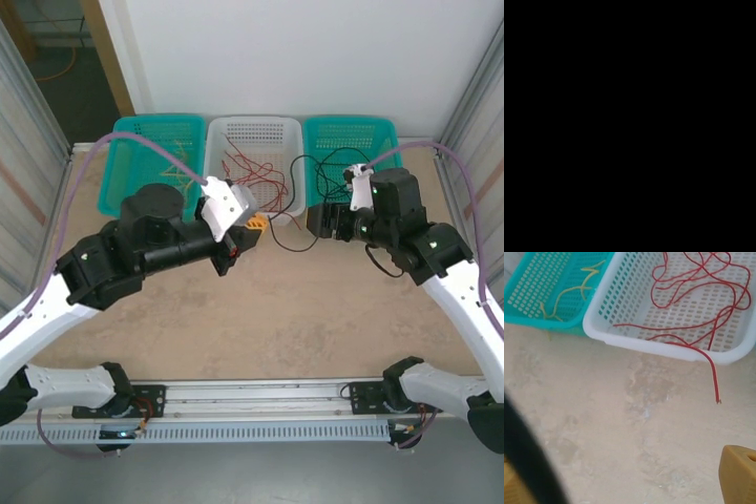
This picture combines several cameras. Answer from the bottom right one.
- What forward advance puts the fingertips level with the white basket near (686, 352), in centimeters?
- 23.5 centimeters
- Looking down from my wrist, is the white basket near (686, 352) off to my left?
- No
